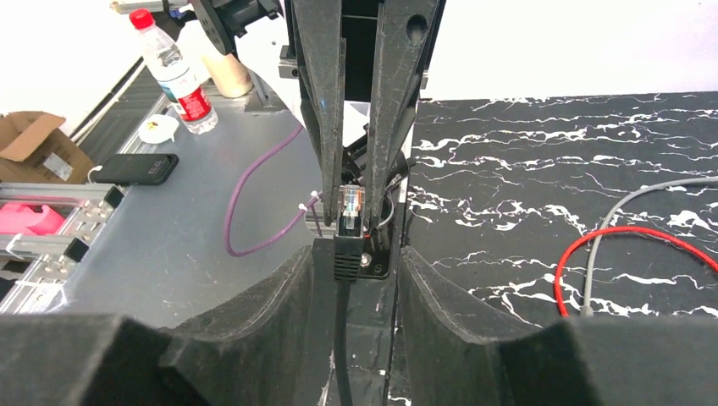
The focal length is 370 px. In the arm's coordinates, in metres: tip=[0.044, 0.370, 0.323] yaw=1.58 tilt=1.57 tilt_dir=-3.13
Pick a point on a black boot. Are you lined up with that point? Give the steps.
Black boot: pixel (347, 249)
Going straight down, the gripper lands at: (343, 261)
Offset right in the image ≈ 0.001 m
Offset up in the image ≈ 0.005 m
Image right, in the arm's axes = (cos(yaw), sin(yaw)) = (cos(1.58), sin(1.58)) = (-0.009, 1.000)
Image up, in the arm's axes = (-sin(yaw), cos(yaw)) = (-1.000, -0.009)
Move = offset right · image right + offset up · image up = 0.001 · (-0.009, 1.000) + 0.005 · (-1.000, -0.009) = (-0.005, 0.001) m
Goal = tip + move = (0.044, 0.370) + (-0.005, 0.001) = (0.039, 0.371) m
Distance to move = √((-0.005)² + 0.001²) = 0.005 m
Lined up (within 0.02 m)? 0.005 < 0.02, so yes
